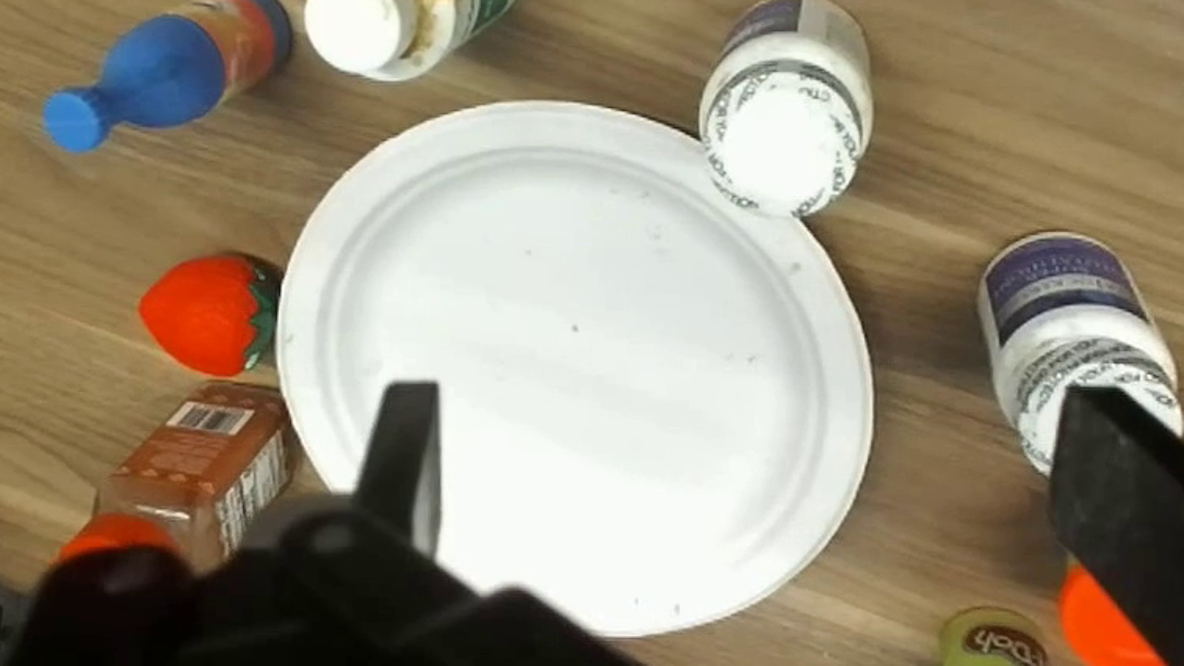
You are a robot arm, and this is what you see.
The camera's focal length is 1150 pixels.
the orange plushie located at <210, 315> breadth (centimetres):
5.1
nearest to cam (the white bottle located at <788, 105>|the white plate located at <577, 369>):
white bottle
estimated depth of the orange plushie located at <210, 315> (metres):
0.417
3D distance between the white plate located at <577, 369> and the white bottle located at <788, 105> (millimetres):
171
